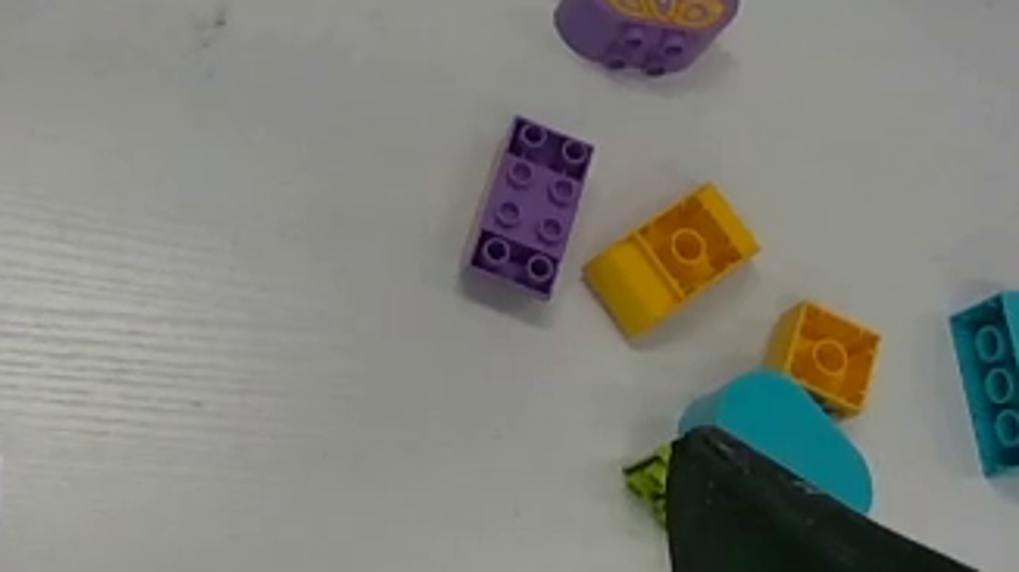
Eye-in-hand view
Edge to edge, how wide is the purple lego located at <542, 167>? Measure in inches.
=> 1.2 inches
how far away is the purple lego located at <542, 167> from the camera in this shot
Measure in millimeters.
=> 433 millimeters
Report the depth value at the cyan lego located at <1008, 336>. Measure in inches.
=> 17.4 inches
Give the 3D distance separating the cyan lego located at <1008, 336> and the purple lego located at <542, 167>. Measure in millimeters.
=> 182 millimeters
